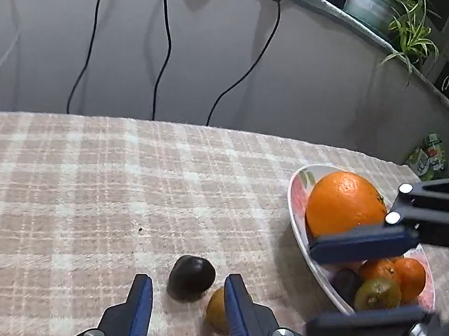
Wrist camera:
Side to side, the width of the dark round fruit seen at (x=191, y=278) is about 2.3 cm.
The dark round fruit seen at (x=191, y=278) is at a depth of 15.0 cm.
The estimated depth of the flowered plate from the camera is 21.1 cm.
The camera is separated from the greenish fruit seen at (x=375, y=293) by 14.7 cm.
